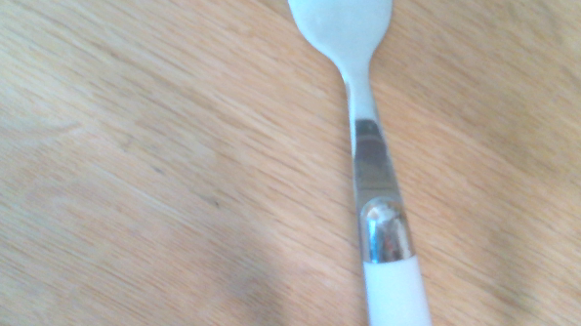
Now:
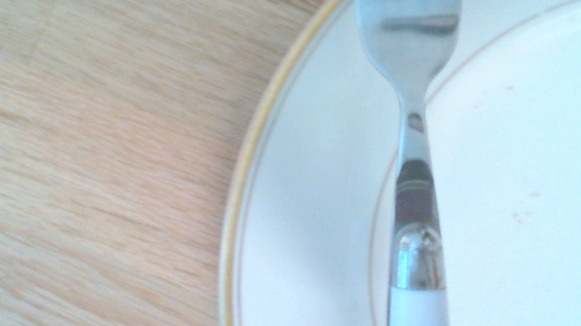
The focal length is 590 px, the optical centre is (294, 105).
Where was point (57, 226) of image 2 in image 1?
out of view
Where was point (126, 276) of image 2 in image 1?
out of view
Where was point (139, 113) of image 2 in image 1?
out of view
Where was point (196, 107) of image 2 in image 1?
out of view
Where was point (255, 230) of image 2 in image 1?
out of view
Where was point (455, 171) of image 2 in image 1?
out of view
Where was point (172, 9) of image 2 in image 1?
out of view
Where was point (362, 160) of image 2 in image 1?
out of view
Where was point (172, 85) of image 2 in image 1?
out of view
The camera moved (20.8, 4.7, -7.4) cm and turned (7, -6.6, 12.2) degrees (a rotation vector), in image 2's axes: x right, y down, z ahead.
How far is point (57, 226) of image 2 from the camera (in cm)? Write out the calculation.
Same point in image 1: out of view, so can't triangulate
Estimated depth: about 20.0 cm
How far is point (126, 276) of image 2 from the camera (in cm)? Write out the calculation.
Same point in image 1: out of view, so can't triangulate
Estimated depth: about 19.6 cm
